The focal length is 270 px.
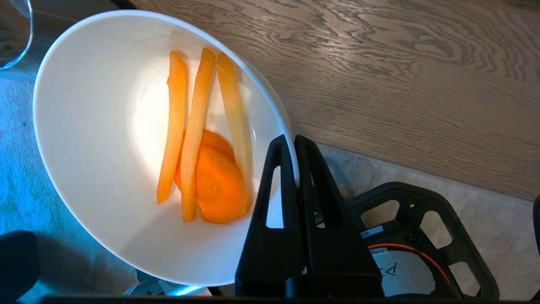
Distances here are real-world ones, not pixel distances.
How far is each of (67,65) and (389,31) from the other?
0.696 meters

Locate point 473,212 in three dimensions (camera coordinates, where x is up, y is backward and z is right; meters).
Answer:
(-0.161, -0.737, 0.550)

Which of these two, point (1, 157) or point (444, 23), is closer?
point (444, 23)

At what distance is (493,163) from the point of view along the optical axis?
0.696 meters

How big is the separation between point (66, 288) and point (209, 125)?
4.158ft

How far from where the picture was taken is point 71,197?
0.423ft

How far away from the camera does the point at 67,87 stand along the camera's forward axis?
116 mm

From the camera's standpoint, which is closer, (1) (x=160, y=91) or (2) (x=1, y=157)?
(1) (x=160, y=91)

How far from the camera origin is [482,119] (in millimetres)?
671

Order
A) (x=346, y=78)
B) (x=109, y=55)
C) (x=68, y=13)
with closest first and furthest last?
(x=109, y=55), (x=68, y=13), (x=346, y=78)

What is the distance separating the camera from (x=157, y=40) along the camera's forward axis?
12.0 centimetres

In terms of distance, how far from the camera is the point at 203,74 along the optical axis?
127 mm

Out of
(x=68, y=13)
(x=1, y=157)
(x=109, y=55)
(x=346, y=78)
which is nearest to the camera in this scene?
(x=109, y=55)

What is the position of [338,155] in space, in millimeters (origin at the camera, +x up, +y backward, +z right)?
(-6, -745, 182)

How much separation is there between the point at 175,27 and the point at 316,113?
642 mm

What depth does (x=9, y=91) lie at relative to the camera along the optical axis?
0.833 meters

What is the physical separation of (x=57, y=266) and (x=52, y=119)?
1208 millimetres

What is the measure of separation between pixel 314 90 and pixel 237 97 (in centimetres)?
60.7

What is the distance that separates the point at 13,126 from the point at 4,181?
0.217 metres

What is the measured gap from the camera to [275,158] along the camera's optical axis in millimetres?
107

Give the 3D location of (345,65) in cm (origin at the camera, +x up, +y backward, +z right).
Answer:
(21.9, -68.0, 18.3)

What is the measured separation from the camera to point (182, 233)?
0.150m
